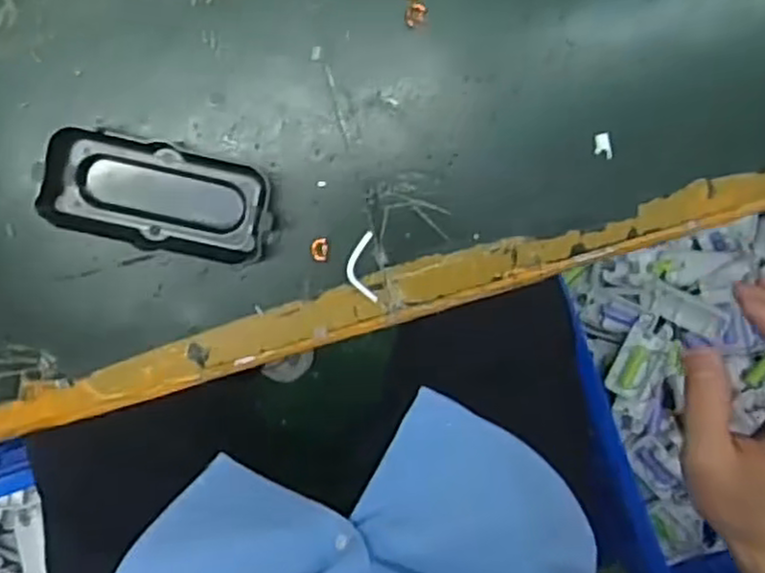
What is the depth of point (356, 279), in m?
0.38
